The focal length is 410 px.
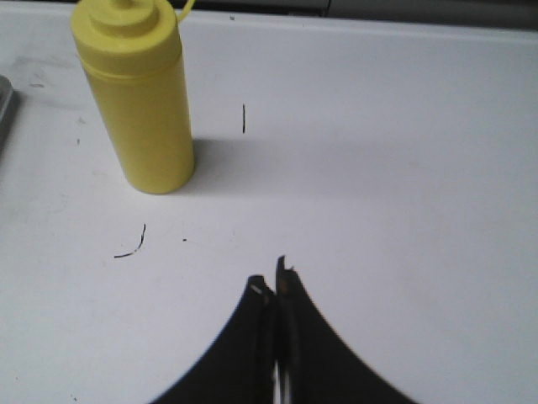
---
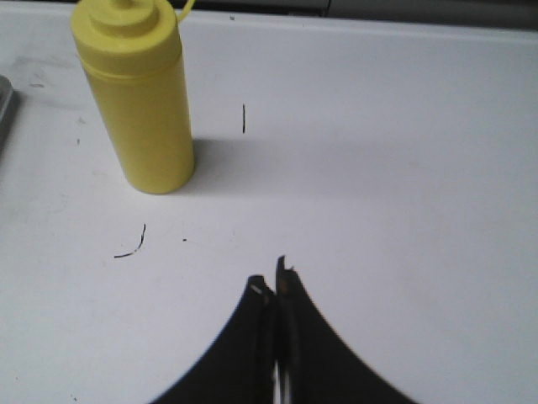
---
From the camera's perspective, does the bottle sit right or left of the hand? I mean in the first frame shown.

left

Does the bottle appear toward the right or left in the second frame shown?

left

